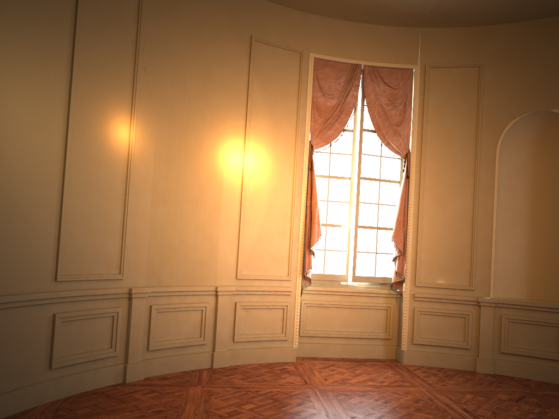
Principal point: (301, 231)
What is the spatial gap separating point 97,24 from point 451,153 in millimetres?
4158

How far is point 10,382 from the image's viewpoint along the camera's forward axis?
3.58 meters

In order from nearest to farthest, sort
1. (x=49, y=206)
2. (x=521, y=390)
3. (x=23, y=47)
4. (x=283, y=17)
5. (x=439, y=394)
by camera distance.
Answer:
(x=23, y=47) < (x=49, y=206) < (x=439, y=394) < (x=521, y=390) < (x=283, y=17)

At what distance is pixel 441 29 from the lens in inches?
242

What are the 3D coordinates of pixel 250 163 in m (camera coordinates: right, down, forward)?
(-0.59, -0.79, 5.60)

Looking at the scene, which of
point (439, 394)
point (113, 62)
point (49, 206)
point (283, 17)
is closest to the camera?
point (49, 206)

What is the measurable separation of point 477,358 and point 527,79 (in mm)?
3397

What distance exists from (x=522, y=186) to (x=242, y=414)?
14.7ft

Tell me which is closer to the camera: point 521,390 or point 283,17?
point 521,390

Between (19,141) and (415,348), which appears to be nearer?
(19,141)

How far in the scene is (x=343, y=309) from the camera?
620 cm

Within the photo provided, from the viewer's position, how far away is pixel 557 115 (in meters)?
5.71

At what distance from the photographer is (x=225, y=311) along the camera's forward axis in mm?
5366

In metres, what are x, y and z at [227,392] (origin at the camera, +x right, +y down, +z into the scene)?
(-0.67, 1.47, 4.42)

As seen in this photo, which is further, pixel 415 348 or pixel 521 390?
pixel 415 348

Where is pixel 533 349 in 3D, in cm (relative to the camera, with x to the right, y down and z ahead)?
(268, 137, 560)

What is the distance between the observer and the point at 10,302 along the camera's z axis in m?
3.52

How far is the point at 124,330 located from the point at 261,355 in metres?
1.66

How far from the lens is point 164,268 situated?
4920 mm

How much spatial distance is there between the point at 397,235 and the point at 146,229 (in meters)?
2.97

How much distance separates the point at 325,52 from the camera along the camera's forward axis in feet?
19.8

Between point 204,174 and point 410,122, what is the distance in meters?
2.71

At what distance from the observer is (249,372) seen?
516cm
